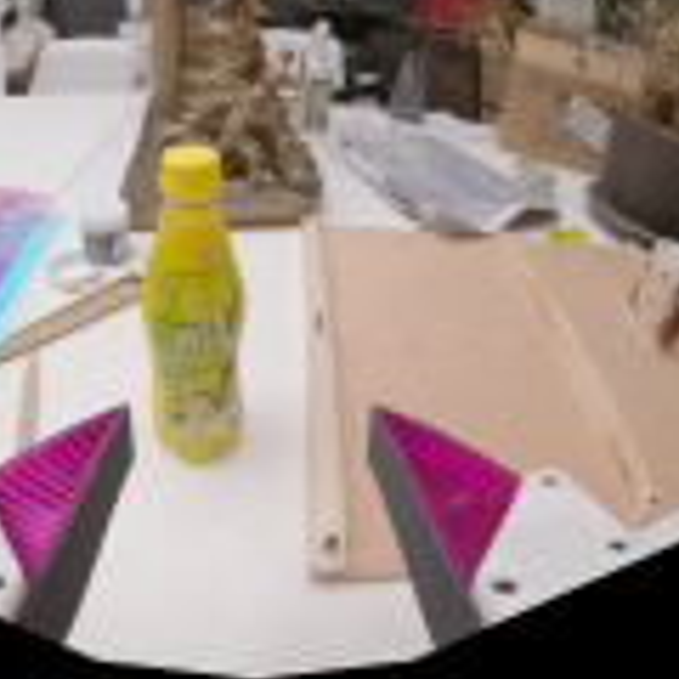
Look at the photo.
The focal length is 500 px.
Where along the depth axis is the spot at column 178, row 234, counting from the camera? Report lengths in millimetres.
about 237 mm
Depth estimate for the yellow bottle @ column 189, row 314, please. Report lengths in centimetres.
about 25.8 cm
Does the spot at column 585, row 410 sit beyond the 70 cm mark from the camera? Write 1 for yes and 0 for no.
0
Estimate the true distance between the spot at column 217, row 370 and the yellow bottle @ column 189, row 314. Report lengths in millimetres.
about 50 mm
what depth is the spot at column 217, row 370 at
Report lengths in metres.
about 0.295 m
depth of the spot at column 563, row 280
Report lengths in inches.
about 24.3 in
